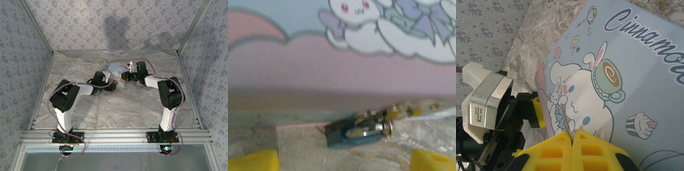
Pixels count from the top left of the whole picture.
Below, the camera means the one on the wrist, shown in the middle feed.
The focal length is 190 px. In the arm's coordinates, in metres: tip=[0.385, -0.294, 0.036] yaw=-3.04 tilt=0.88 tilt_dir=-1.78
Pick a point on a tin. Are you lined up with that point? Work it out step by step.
Tin: at (329, 60)
Going straight down, the gripper lands at: (333, 160)
Error right in the picture ~ -0.025 m
Error up in the picture ~ 0.019 m
Picture right, in the arm's axes = (cos(yaw), sin(yaw)) = (cos(-3.04), sin(-3.04)) = (-0.995, -0.101)
Picture up, in the arm's axes = (-sin(yaw), cos(yaw)) = (0.101, -0.995)
Move = error right * picture right + error up * picture up = -0.025 * (-0.995, -0.101) + 0.019 * (0.101, -0.995) = (0.027, -0.016) m
Goal = tip + move = (0.385, -0.294) + (0.027, -0.016) = (0.412, -0.310) m
Length of the move = sqrt(0.027**2 + (-0.016)**2) = 0.031 m
Lined up (within 0.02 m)? 0.031 >= 0.02, so no
